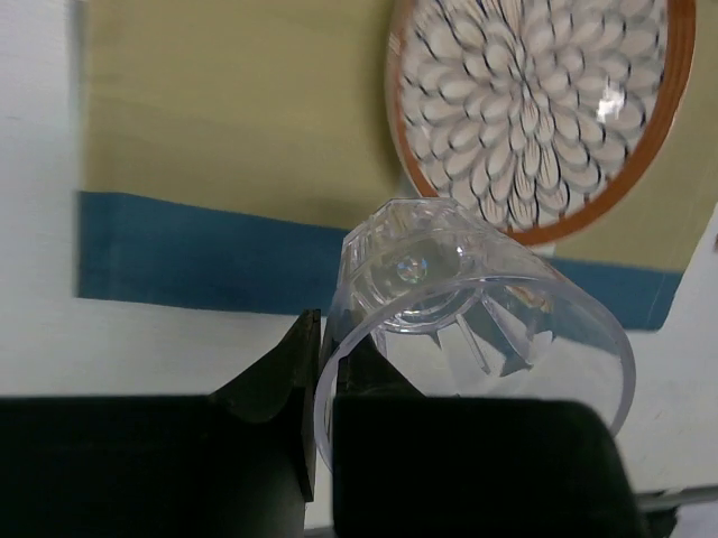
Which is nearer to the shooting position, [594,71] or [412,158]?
[412,158]

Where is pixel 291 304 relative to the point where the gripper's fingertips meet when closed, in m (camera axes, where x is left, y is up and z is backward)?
(0.034, -0.004, -0.144)

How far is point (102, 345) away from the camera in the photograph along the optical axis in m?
0.271

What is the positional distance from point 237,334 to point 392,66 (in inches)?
7.46

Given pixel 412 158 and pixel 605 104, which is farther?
pixel 605 104

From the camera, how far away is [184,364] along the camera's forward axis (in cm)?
29.0

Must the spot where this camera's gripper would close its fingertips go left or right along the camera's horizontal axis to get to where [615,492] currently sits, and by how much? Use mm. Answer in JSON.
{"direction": "right", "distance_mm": 24}

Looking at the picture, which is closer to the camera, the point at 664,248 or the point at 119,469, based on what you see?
the point at 119,469

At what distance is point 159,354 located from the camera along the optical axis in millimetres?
283

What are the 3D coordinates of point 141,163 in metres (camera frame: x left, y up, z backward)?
(0.114, 0.060, -0.239)

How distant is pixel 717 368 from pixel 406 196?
415 millimetres

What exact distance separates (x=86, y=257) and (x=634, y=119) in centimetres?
36.0

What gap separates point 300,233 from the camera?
278 mm

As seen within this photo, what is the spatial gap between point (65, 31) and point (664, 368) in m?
0.544

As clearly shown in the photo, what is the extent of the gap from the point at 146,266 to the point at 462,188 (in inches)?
7.95

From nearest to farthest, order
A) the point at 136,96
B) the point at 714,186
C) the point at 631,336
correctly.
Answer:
the point at 136,96 < the point at 714,186 < the point at 631,336

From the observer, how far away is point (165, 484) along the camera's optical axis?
3.3 centimetres

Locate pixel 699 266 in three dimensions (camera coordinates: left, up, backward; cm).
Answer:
(-31.7, 0.6, -39.5)

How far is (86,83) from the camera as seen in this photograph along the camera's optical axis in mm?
220

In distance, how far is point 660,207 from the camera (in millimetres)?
353

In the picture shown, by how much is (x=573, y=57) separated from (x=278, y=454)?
0.317m

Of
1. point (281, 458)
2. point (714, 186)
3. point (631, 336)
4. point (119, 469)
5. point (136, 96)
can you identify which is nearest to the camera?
point (119, 469)

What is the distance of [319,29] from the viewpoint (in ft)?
0.789

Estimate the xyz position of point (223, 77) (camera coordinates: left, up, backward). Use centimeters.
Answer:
(6.8, 10.5, -23.6)

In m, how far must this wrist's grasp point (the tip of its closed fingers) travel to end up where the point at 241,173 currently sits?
0.142

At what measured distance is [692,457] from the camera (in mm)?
503

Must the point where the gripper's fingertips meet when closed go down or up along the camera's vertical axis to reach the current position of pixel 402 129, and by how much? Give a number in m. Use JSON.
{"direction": "up", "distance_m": 0.097}
